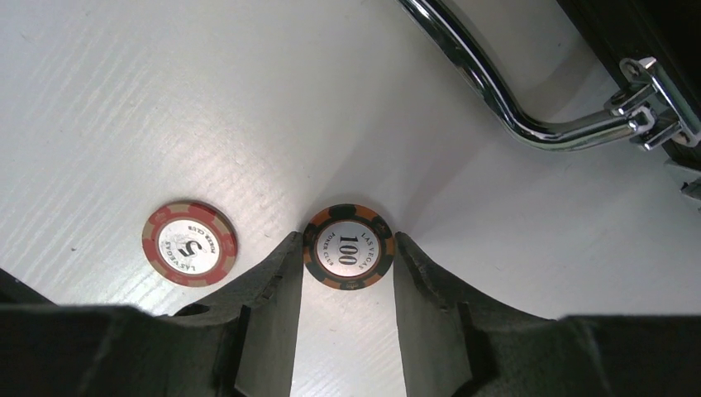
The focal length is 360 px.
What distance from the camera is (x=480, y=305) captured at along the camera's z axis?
0.248ft

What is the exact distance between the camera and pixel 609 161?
14.1 centimetres

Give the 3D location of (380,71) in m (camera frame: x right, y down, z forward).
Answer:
(0.010, -0.046, 0.130)

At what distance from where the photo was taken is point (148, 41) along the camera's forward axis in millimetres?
126

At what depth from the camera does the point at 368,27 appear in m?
0.125

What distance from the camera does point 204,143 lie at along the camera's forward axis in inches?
5.48

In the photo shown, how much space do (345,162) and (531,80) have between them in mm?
76

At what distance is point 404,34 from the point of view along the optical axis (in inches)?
4.95

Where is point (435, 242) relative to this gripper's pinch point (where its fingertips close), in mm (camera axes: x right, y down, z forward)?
(37, 2, 4)

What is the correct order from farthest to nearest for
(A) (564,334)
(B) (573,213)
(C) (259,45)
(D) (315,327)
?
(D) (315,327), (B) (573,213), (C) (259,45), (A) (564,334)

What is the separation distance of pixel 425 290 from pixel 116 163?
0.131m

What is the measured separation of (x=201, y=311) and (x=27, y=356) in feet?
0.136

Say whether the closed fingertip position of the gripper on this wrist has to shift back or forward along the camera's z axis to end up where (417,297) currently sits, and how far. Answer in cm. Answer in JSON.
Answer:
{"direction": "back", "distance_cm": 5.9}

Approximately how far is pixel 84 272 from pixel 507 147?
0.191 metres

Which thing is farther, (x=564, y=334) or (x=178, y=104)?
(x=178, y=104)

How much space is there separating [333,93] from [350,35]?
0.021 meters

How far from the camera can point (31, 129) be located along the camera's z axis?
0.450 feet

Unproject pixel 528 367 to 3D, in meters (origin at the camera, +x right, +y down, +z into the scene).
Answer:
(0.021, 0.020, 0.042)

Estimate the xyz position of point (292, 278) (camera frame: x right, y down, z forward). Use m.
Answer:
(-0.017, 0.022, 0.101)

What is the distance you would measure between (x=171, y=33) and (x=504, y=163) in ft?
0.439

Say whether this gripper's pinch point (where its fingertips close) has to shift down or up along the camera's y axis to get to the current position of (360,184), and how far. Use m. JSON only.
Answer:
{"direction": "up", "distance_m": 0.023}

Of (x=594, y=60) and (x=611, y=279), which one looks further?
(x=611, y=279)

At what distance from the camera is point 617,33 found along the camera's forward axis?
0.332 ft

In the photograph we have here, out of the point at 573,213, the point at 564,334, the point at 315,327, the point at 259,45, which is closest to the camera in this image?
the point at 564,334

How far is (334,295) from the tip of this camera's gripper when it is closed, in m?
0.032

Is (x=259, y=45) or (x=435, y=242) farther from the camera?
(x=435, y=242)

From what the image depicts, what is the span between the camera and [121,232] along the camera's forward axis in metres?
0.153
